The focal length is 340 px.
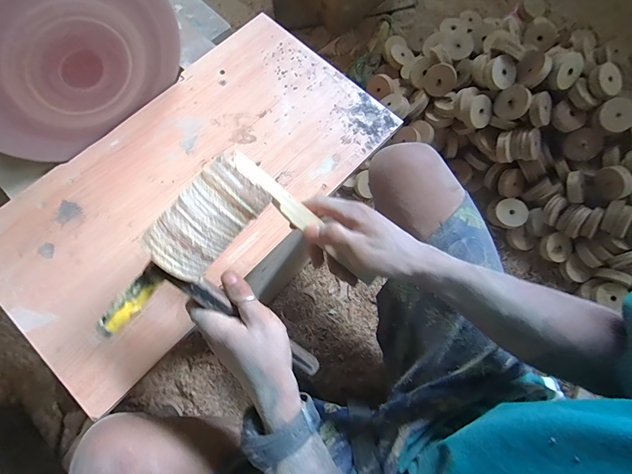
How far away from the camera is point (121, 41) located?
1.344 feet

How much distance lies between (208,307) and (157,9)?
0.369 m

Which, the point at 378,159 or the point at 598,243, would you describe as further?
the point at 598,243

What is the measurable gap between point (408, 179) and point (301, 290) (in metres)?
0.375

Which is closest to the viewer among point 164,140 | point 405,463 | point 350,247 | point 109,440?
point 350,247

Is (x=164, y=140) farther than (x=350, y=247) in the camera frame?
Yes

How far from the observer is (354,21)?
34.32 inches

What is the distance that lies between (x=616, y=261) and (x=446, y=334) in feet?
1.674

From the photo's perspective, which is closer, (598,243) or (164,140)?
(164,140)

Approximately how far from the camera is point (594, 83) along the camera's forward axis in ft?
2.116

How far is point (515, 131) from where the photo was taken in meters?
0.675

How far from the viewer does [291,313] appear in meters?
0.713

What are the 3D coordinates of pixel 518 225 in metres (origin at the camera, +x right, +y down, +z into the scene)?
(0.429, -0.024, 0.715)

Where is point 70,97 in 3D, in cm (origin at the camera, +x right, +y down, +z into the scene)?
(-29.9, -17.0, 41.2)

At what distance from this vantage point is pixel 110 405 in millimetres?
378

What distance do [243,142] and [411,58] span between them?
1.778ft

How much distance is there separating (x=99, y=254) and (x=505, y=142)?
0.730 metres

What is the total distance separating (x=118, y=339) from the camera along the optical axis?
0.401 meters

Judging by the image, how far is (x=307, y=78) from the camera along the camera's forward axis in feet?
1.706

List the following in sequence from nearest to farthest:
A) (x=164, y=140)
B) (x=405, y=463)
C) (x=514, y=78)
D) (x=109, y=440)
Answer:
(x=109, y=440)
(x=405, y=463)
(x=164, y=140)
(x=514, y=78)

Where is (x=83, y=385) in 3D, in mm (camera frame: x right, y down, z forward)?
(-265, 169, 386)

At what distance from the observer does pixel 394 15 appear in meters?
0.868

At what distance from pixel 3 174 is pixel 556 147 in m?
0.958
